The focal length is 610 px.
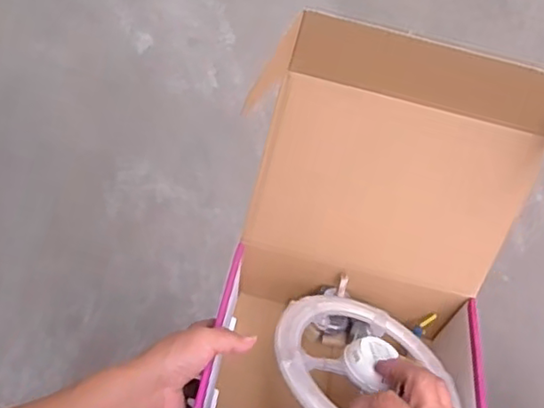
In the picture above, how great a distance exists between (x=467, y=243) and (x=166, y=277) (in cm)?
84.1

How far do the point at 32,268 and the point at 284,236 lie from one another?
2.946ft

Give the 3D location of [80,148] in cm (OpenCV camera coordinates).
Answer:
(-44.2, -12.8, 140.8)

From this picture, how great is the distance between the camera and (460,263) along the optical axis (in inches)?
23.99

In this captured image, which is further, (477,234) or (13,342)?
(13,342)

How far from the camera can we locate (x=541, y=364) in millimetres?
1419

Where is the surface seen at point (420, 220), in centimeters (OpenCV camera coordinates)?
(14.4, 1.6, 60.1)

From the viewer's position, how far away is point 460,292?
620 mm

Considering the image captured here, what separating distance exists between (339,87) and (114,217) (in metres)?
0.912

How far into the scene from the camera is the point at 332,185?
590mm

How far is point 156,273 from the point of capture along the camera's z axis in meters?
1.322

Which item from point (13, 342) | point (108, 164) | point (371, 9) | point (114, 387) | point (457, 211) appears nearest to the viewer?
point (114, 387)

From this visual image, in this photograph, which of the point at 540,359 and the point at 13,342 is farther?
the point at 540,359

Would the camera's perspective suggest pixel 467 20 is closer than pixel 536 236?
No

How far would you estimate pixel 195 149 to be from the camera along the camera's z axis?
1.422m

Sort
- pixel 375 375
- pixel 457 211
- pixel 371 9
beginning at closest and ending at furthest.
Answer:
pixel 375 375 < pixel 457 211 < pixel 371 9

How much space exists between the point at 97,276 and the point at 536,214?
1.002 meters

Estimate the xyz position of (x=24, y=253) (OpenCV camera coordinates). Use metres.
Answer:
(-0.543, 0.109, 1.342)

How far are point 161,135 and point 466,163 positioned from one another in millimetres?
978

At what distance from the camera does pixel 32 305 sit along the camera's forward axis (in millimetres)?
1285

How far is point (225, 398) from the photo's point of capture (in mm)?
582

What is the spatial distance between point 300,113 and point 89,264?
897mm

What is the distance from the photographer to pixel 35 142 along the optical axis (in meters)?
1.389
